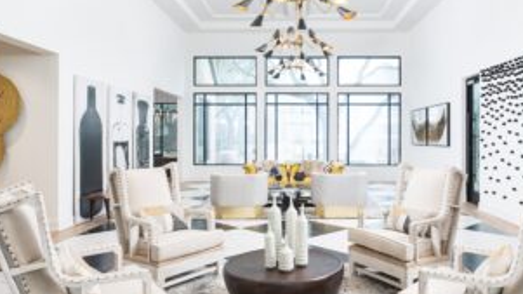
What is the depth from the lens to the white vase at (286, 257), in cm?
282.2
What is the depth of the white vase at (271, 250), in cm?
287.7
